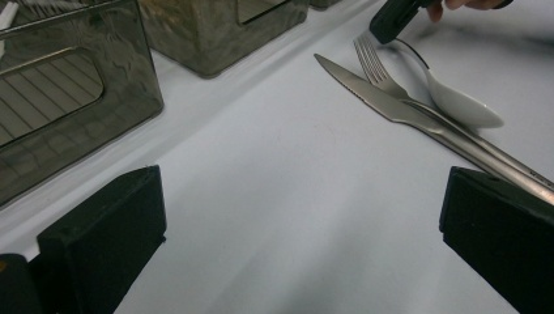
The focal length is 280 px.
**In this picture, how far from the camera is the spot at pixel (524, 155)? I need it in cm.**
20.2 centimeters

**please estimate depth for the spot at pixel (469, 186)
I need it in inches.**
2.9 inches

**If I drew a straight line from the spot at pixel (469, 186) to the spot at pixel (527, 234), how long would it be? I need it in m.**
0.017 meters

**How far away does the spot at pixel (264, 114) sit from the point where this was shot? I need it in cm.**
20.7 centimeters

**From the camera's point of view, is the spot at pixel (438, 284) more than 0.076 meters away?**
Yes

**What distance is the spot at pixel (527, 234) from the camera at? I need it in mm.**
61 millimeters

